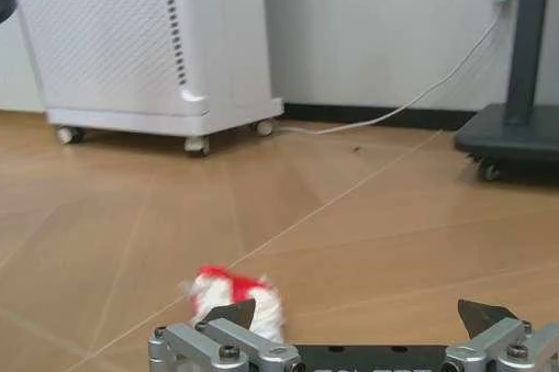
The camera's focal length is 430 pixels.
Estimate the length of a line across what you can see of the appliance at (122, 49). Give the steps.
Real size ≈ 61.5 cm
Edges: (31, 49), (267, 49)
Size in pixels = 267 − 31 = 236 px
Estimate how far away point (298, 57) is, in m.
1.35
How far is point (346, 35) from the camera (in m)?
1.25
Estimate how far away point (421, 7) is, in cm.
112.6
